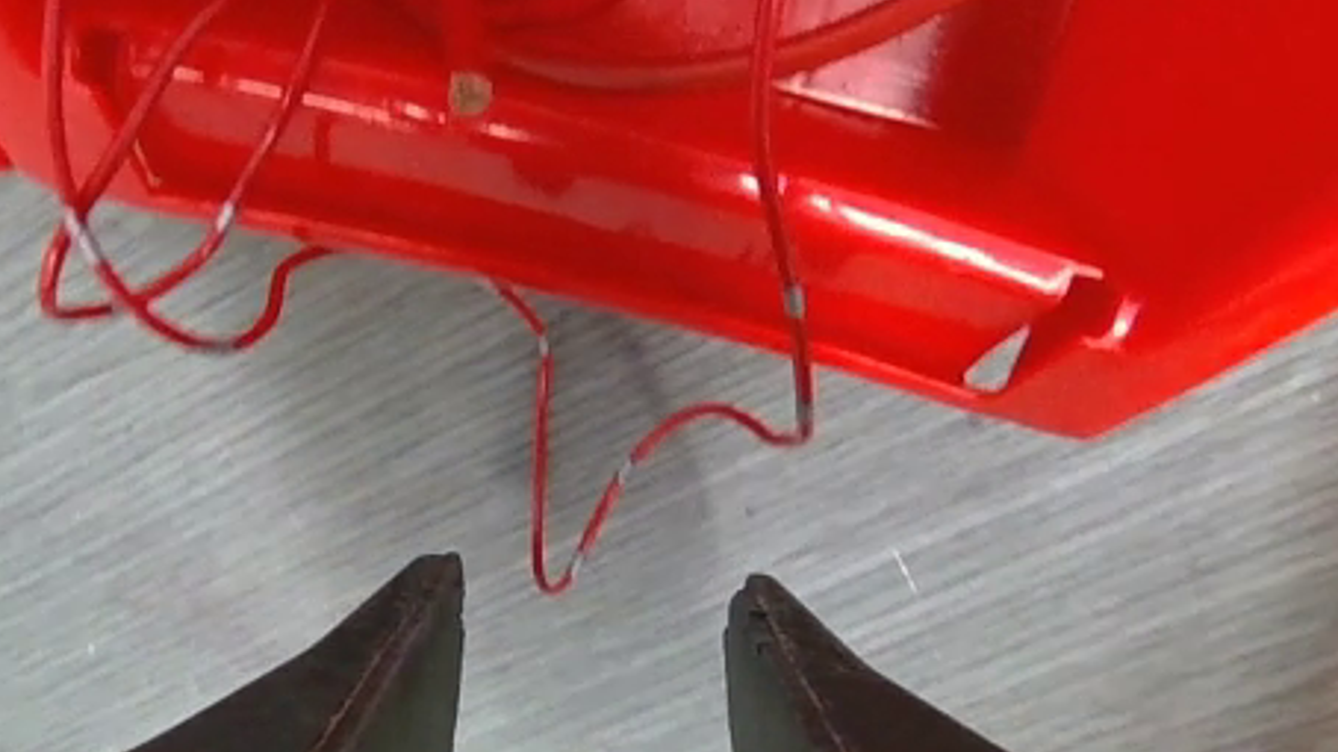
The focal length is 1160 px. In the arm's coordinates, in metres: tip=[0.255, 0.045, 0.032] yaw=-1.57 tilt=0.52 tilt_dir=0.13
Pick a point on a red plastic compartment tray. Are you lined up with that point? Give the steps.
Red plastic compartment tray: at (1259, 92)
Where the gripper would land: (602, 535)
Offset right in the image ≈ 0.059 m
Offset up in the image ≈ 0.065 m
Image right, in the arm's axes = (cos(yaw), sin(yaw)) = (cos(-1.57), sin(-1.57)) = (0.001, -1.000)
Image up, in the arm's axes = (-sin(yaw), cos(yaw)) = (1.000, 0.001)
Move = offset right · image right + offset up · image up = 0.059 · (0.001, -1.000) + 0.065 · (1.000, 0.001) = (0.065, -0.059) m
Goal = tip + move = (0.255, 0.045) + (0.065, -0.059) = (0.320, -0.014) m
Length of the move = √(0.065² + (-0.059)²) = 0.088 m
Lined up (within 0.02 m)? 0.088 ≥ 0.02, so no
